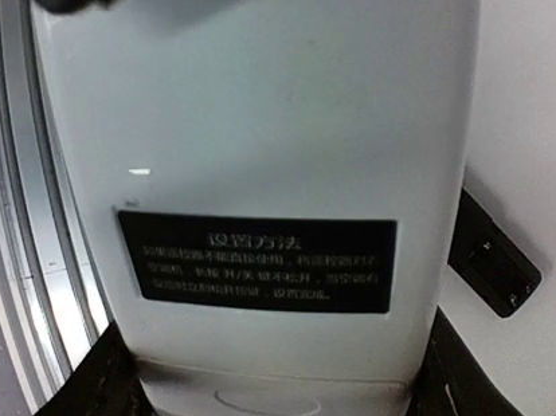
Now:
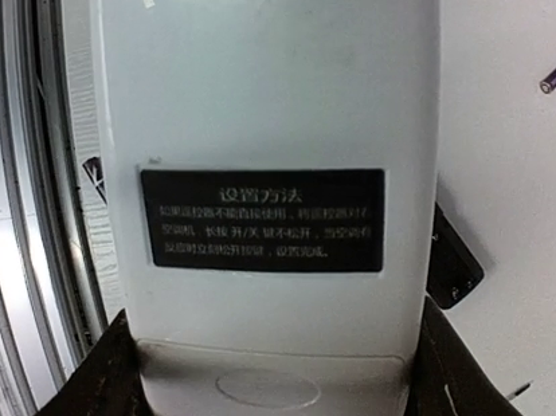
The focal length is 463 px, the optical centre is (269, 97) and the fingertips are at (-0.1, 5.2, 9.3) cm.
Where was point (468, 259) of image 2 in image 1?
[523, 264]
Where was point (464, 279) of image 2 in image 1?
[521, 285]
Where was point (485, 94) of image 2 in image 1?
[522, 91]
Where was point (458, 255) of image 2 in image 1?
[512, 261]
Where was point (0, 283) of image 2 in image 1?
[61, 333]
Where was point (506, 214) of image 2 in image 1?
out of view
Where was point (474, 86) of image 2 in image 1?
[510, 83]
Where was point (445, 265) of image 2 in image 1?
[499, 272]
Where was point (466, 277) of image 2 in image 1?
[523, 282]
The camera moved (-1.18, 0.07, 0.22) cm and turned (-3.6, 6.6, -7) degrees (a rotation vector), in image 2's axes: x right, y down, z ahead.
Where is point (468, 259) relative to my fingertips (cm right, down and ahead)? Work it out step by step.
Match in image 1: (523, 264)
Lens distortion: too large to triangulate
Estimated depth ≈ 26.3 cm
Right of the camera ≈ 12.6 cm
Down from the camera ≈ 10.3 cm
From the fingertips = (right, down, depth) − fingertips = (12.6, 10.3, 26.3) − (-0.1, 5.2, 9.3) = (12.7, 5.1, 17.0) cm
If I closed now, would that point be between the fingertips? no
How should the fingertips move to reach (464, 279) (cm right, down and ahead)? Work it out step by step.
Match in image 1: (521, 285)
Lens distortion: too large to triangulate
Estimated depth ≈ 26.1 cm
Right of the camera ≈ 12.4 cm
Down from the camera ≈ 11.6 cm
From the fingertips = (right, down, depth) − fingertips = (12.4, 11.6, 26.1) − (-0.1, 5.2, 9.3) = (12.5, 6.4, 16.8) cm
If I closed now, would that point be between the fingertips? no
